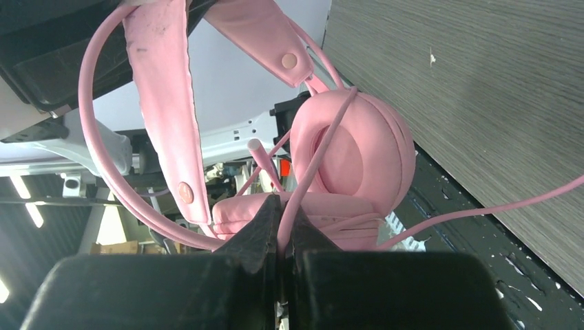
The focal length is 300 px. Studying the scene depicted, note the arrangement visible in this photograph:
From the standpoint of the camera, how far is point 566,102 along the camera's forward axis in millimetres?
230

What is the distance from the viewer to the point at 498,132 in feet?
0.927

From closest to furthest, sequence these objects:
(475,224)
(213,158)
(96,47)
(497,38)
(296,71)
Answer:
(96,47)
(296,71)
(497,38)
(475,224)
(213,158)

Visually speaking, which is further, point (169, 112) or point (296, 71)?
point (296, 71)

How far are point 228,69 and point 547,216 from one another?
63.1 cm

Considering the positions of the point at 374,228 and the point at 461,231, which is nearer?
the point at 374,228

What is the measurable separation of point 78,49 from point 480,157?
34.6cm

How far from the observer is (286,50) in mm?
228

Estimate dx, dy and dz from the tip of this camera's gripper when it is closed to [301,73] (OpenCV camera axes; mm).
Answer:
(13, -93, 85)

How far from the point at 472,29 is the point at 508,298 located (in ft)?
0.880

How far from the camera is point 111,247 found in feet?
12.683

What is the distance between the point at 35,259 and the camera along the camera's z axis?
3.186 metres

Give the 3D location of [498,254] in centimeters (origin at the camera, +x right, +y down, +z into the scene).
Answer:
(20.6, 8.4, 28.9)

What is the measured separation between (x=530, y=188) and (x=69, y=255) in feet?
15.455

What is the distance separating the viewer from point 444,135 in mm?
345

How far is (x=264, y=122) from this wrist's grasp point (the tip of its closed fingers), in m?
0.317

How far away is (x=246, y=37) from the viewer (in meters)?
0.215

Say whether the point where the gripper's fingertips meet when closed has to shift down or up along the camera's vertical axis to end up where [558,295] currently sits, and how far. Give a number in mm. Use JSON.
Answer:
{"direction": "down", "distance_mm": 86}

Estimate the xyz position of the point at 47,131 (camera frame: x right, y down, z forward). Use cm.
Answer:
(-23.9, -3.7, 29.2)

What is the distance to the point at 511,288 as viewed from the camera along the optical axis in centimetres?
27.9

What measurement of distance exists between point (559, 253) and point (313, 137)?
0.731 ft

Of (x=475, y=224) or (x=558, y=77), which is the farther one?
(x=475, y=224)

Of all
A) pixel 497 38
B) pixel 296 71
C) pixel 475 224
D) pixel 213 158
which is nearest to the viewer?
pixel 296 71

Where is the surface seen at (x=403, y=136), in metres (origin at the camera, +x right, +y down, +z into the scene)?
(0.071, -0.020, 0.182)

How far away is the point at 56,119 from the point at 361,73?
1.408 ft

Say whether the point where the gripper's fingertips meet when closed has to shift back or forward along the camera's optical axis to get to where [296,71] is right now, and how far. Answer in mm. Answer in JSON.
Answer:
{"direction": "forward", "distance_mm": 84}

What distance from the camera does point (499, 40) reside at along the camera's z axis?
275 millimetres
